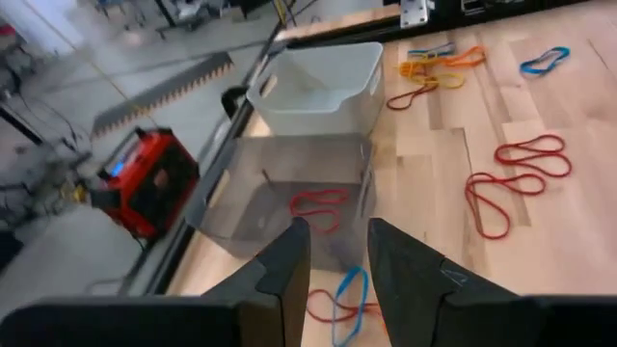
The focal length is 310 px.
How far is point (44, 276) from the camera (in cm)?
180.6
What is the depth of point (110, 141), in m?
2.736
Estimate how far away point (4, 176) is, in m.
2.675
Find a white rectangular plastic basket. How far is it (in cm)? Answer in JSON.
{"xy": [324, 99], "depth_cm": 55.7}
